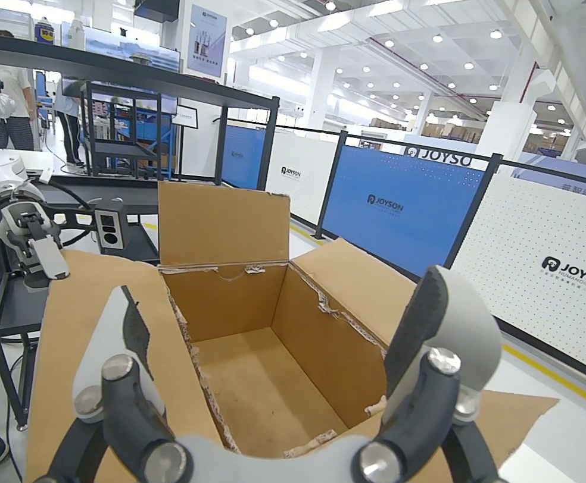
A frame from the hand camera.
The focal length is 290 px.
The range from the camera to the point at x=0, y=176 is 0.347 m.
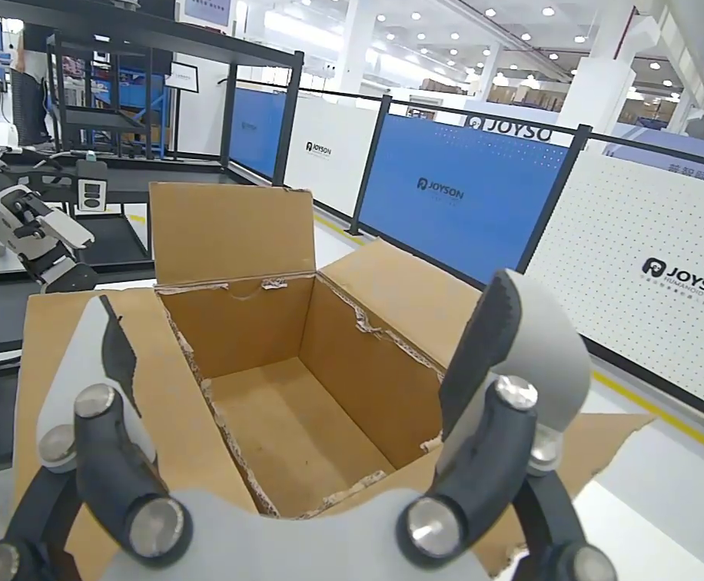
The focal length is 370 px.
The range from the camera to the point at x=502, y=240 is 2.508 m.
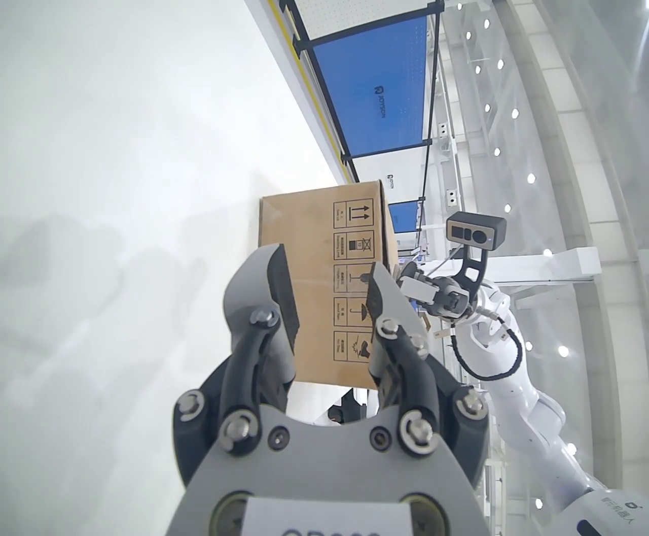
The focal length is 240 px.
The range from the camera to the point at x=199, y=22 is 0.229 m.
